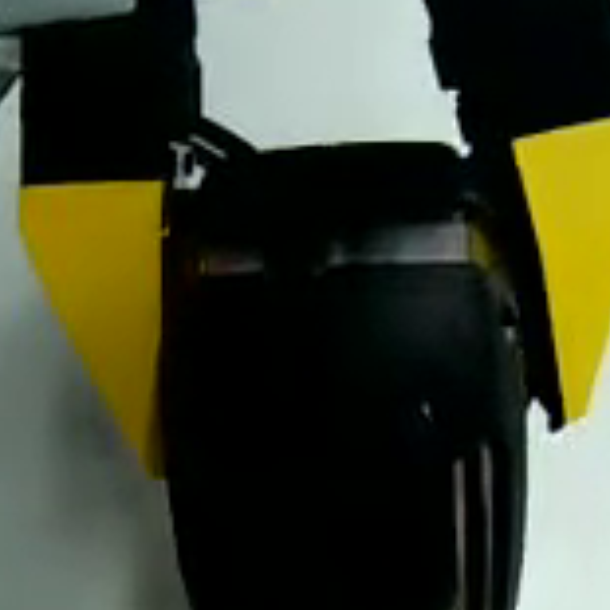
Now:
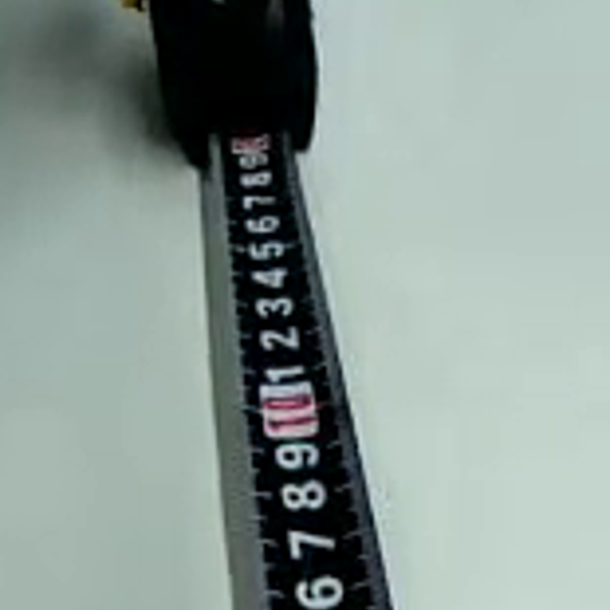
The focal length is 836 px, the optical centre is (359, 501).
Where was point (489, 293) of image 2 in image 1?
out of view
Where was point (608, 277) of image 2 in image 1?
out of view
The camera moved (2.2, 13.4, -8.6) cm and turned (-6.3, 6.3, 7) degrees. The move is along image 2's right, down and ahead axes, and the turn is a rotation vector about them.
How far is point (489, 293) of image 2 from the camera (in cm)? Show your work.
In image 1: out of view, so can't triangulate
Estimated depth ≈ 19.4 cm
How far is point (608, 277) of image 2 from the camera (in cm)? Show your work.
In image 1: out of view, so can't triangulate
Estimated depth ≈ 19.7 cm
